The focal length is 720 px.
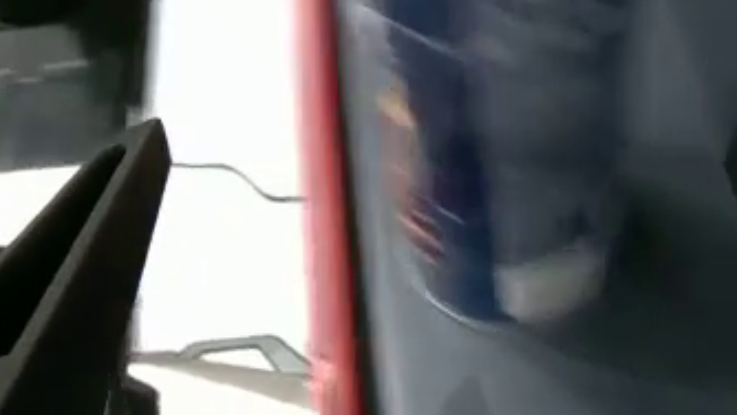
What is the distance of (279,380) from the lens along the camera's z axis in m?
0.990

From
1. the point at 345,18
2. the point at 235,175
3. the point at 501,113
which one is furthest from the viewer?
the point at 235,175

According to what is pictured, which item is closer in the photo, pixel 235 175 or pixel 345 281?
pixel 345 281

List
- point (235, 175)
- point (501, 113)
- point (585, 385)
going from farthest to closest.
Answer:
1. point (235, 175)
2. point (585, 385)
3. point (501, 113)

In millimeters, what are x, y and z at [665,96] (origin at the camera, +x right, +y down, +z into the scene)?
(106, -40, 257)

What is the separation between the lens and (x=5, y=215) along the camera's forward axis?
1.430ft

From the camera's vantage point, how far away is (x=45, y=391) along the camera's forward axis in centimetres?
8.6

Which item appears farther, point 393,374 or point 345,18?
point 345,18

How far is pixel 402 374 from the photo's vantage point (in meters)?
0.227

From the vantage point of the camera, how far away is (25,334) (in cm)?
8.5

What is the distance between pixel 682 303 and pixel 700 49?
10.2 cm

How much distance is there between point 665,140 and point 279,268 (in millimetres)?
1017

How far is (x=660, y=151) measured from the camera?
24.6cm

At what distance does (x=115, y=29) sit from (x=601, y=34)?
0.452 m

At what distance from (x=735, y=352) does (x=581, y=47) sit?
0.432ft

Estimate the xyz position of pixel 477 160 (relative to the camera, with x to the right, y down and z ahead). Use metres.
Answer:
(0.021, -0.009, 0.139)

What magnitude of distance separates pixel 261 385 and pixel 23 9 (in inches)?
24.27

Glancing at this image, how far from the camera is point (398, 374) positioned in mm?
228

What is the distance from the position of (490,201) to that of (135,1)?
43.7 centimetres

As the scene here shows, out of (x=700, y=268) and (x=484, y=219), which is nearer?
(x=484, y=219)

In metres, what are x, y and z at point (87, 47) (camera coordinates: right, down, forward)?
(-0.193, -0.110, 0.497)

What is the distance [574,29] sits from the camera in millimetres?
113

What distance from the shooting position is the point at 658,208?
0.771 feet
